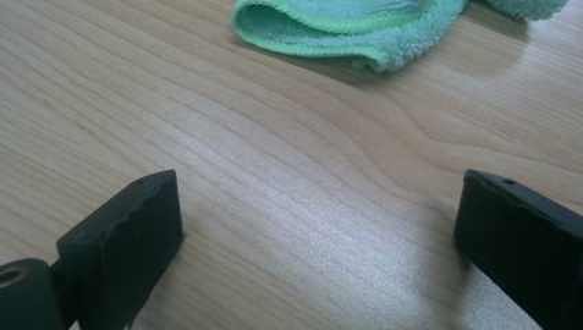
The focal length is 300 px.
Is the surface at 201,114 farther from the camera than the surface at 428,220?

Yep.

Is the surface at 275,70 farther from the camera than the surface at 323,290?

Yep.

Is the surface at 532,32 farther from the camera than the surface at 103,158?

Yep.

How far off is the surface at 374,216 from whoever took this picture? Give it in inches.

4.0 inches.

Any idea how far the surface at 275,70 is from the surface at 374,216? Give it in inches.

2.9 inches.

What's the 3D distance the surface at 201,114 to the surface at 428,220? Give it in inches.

3.7 inches.

